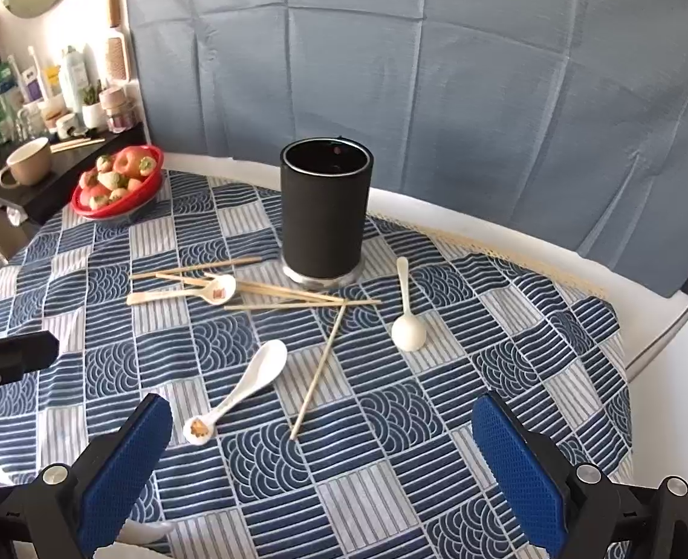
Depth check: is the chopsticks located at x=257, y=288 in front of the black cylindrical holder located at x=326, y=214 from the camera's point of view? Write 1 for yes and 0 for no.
0
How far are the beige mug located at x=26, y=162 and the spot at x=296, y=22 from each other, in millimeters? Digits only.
561
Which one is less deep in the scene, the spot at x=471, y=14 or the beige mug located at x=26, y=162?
spot at x=471, y=14
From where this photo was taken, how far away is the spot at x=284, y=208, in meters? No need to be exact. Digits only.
0.43
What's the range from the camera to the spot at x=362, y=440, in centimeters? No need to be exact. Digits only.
34
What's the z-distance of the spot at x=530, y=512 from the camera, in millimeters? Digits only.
70
